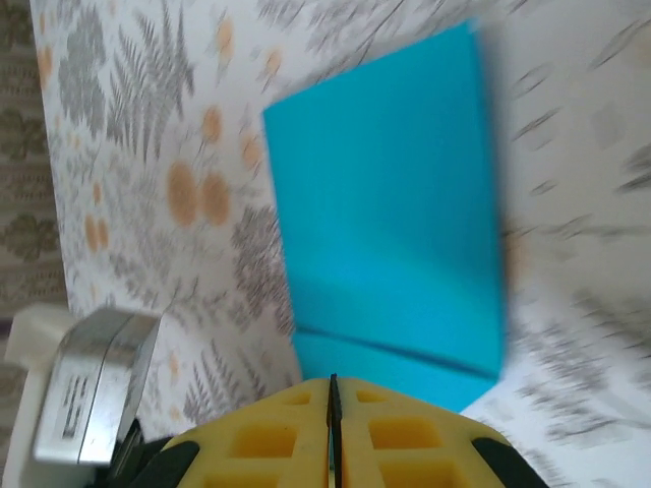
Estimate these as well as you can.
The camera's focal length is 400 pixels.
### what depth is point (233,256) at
214 mm.

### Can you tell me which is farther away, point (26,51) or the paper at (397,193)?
Point (26,51).

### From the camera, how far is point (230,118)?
198 mm.

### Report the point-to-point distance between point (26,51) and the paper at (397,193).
639 mm.

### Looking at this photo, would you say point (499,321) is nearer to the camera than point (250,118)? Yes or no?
Yes.

